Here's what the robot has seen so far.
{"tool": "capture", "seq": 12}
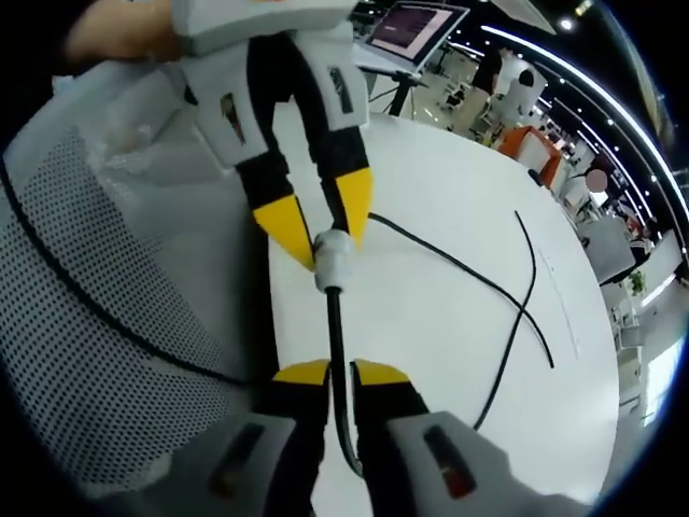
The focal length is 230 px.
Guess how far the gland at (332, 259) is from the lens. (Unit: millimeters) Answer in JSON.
{"answer_mm": 117}

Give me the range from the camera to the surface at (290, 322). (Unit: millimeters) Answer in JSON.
{"answer_mm": 205}

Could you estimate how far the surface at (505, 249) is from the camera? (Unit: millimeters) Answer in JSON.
{"answer_mm": 348}

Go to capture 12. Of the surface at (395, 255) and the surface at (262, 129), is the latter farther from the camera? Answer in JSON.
{"answer": false}

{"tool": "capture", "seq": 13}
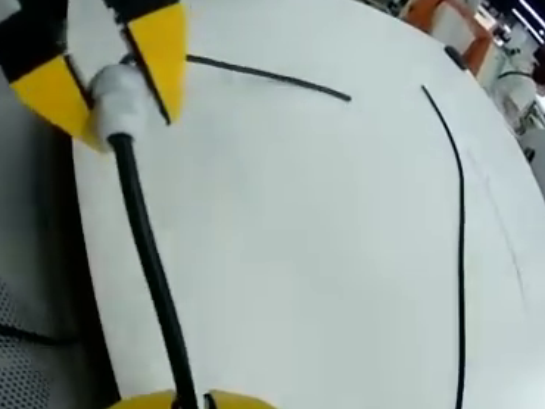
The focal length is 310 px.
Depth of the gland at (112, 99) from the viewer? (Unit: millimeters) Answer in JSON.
{"answer_mm": 90}

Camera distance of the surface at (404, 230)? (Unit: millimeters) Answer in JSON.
{"answer_mm": 287}

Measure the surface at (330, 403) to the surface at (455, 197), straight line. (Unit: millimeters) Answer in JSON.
{"answer_mm": 316}

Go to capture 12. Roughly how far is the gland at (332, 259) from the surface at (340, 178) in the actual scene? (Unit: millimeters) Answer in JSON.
{"answer_mm": 42}

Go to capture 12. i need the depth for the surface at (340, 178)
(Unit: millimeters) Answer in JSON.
{"answer_mm": 110}

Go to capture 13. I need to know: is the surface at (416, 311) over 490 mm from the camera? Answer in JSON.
{"answer": false}

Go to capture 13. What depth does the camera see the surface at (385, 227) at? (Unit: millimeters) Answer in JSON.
{"answer_mm": 276}

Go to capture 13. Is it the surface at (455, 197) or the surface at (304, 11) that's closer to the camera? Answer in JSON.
{"answer": "surface at (455, 197)"}

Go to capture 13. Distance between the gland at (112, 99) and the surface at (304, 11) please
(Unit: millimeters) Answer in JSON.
{"answer_mm": 492}

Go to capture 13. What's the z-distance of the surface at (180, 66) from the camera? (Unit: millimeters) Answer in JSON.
{"answer_mm": 101}

